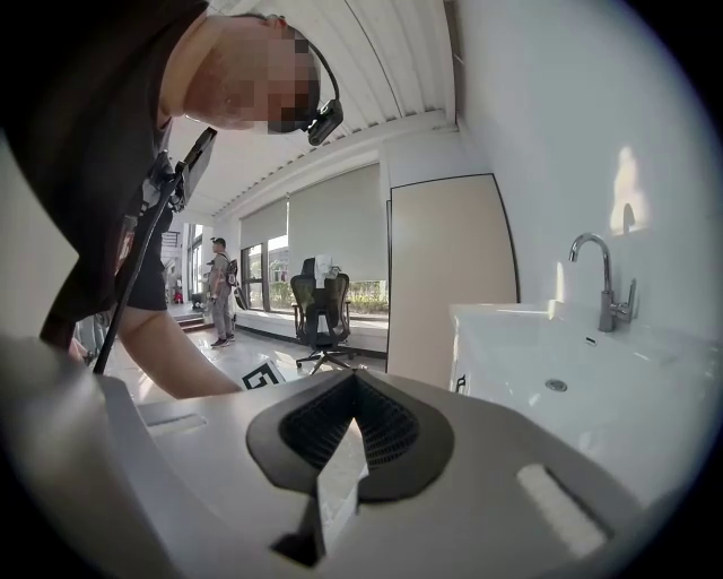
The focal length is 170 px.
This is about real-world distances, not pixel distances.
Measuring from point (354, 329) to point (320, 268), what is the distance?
1.030 m

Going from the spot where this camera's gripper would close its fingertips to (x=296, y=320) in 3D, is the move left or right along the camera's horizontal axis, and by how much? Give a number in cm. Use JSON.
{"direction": "left", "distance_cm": 61.2}

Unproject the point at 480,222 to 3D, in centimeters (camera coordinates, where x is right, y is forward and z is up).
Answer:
(92.7, 106.7, 48.0)

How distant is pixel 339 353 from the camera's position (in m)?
1.964

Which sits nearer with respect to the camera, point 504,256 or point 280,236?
point 504,256

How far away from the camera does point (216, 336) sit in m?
2.744

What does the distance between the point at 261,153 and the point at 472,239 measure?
3030 mm

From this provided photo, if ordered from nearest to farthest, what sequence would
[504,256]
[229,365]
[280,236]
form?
1. [504,256]
2. [229,365]
3. [280,236]

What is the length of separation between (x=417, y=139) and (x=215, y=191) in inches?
152.70

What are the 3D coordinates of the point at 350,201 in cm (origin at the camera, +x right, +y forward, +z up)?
(-8.3, 230.6, 121.6)

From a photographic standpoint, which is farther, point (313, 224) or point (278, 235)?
point (278, 235)

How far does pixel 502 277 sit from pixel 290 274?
2853 mm

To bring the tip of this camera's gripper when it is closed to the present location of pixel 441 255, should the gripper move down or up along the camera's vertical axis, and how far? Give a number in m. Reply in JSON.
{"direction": "up", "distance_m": 0.287}

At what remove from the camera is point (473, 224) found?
1.090 m

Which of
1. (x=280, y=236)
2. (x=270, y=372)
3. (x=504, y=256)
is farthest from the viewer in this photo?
(x=280, y=236)

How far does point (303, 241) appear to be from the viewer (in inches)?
106.29

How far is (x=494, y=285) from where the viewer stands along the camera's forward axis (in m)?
0.979

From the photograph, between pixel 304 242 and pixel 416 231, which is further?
pixel 304 242

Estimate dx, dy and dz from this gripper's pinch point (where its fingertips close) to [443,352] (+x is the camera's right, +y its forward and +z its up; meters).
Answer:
(0.627, 0.991, -0.417)

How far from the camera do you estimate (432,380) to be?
1.107 metres

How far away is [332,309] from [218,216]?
4500mm

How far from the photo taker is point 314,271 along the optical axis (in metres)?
1.461

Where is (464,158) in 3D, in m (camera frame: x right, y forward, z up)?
(1.195, 1.435, 1.407)

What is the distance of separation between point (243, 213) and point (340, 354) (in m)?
3.744

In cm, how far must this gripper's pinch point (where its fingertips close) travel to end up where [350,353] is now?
210.0

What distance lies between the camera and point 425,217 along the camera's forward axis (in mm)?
1276

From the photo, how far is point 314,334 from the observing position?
1.558 metres
